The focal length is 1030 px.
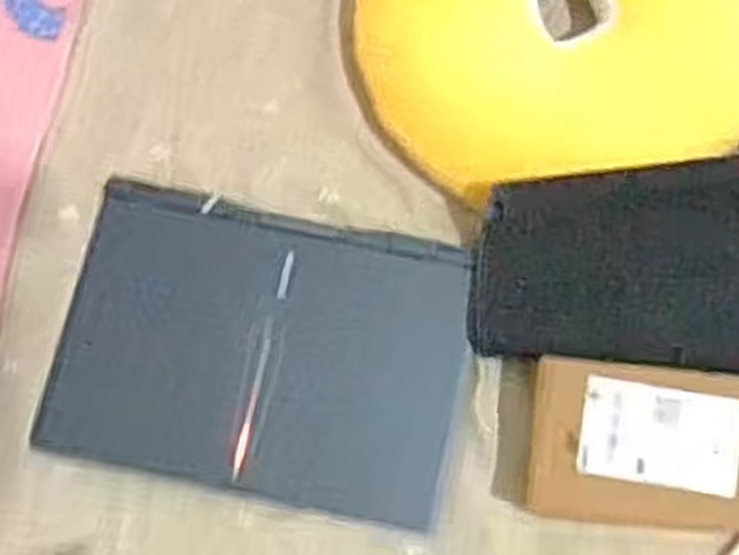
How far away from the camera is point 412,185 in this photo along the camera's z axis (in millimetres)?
953

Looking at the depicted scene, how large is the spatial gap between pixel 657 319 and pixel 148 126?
1.667ft

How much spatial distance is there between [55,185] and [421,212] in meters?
0.341

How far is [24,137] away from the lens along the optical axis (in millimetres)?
1009

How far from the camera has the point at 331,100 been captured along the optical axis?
38.81 inches

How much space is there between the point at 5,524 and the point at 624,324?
0.562 metres

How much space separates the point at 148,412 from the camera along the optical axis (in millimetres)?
971

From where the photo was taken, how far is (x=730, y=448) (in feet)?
2.721

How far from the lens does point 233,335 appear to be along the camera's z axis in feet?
3.154

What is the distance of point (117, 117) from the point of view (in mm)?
1010

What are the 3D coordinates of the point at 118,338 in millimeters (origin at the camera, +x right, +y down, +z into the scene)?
(-221, 51, 979)

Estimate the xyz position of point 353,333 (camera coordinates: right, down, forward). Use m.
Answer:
(-0.011, 0.048, 0.949)

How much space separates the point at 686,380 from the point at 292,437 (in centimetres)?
34.9

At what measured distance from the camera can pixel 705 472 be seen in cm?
83.3

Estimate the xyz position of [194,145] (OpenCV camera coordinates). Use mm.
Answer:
(-162, -127, 999)

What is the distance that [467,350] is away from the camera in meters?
0.929

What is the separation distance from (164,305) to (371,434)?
0.221m
